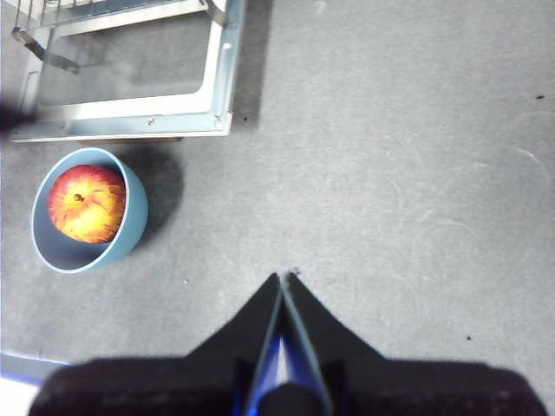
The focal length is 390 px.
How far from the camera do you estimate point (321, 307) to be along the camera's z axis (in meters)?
0.104

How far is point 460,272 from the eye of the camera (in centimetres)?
29.3

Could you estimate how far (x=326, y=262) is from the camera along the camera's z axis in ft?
1.089

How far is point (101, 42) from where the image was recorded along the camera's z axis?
0.490 metres

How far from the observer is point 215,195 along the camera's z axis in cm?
38.6

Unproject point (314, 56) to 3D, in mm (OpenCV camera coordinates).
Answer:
(29, -143, 375)

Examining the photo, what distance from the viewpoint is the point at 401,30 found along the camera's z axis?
1.139 ft

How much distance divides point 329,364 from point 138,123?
0.373m

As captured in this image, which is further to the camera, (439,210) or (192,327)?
(192,327)

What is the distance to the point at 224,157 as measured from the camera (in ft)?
1.283

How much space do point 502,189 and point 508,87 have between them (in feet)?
0.269

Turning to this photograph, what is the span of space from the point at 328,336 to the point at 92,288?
1.307ft

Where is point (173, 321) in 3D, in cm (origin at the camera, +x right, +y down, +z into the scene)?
(-10.7, 11.1, 37.5)

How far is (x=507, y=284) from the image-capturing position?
0.280m

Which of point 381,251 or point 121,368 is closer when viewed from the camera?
point 121,368

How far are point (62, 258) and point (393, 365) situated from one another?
395mm

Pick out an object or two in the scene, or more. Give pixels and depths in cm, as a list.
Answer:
- table [415,173]: 31.9 cm

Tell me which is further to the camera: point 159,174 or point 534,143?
point 159,174
